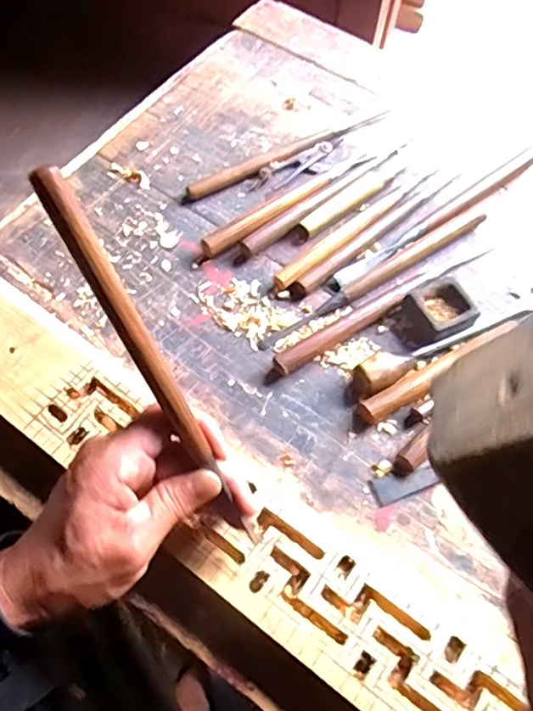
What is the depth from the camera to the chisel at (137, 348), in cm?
29.7
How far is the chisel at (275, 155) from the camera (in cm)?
57.5
